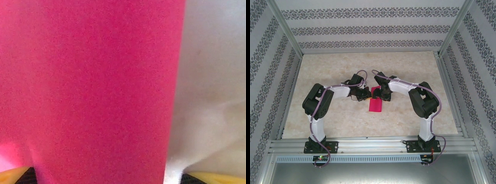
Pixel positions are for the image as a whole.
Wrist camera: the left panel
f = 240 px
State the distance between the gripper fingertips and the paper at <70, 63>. About 1.9 in from the paper at <70, 63>.
